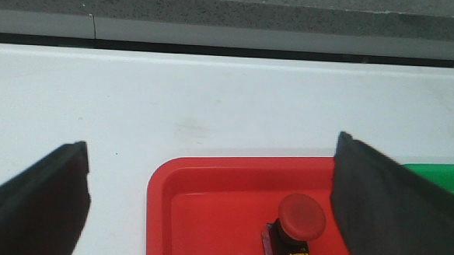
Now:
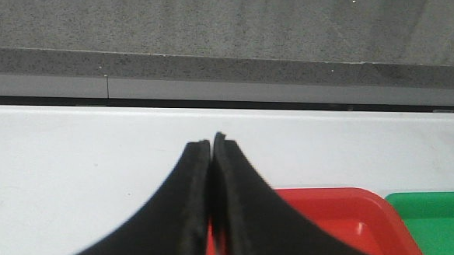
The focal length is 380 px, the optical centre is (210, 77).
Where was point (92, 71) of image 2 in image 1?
[74, 9]
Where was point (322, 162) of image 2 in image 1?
[329, 122]
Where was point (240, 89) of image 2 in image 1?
[245, 35]
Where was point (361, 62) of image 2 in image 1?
[386, 11]
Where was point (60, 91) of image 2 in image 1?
[39, 29]
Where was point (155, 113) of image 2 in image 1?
[147, 59]
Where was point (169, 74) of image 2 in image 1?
[164, 16]
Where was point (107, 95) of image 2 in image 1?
[94, 35]
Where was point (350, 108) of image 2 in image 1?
[364, 59]
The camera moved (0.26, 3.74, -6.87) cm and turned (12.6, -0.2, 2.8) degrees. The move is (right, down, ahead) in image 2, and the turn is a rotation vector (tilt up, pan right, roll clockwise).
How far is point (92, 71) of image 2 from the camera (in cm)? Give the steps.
Same point in image 1: (74, 9)
Lens distortion: small
Without the rotation = (74, 9) rotated by (-12.6, 0.2, -2.8) degrees = (76, 100)
Parallax in y = 100 - 71 = 29 px
Pixels from centre = 100 - 77 = 23 px
Depth = (focal length * move down - pixels from centre * move ahead) / parallax = (380 * 3.74 - 23 * (-6.87)) / 29 = (1421.2 - (-158.01)) / 29 = 1579.21 / 29 = 54.5 cm
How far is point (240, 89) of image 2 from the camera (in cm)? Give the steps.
Same point in image 1: (245, 35)
Lens distortion: small
Without the rotation = (245, 35) rotated by (-12.6, 0.2, -2.8) degrees = (246, 117)
Parallax in y = 117 - 89 = 28 px
Pixels from centre = 117 - 77 = 40 px
Depth = (focal length * move down - pixels from centre * move ahead) / parallax = (380 * 3.74 - 40 * (-6.87)) / 28 = (1421.2 - (-274.8)) / 28 = 1696 / 28 = 60.6 cm
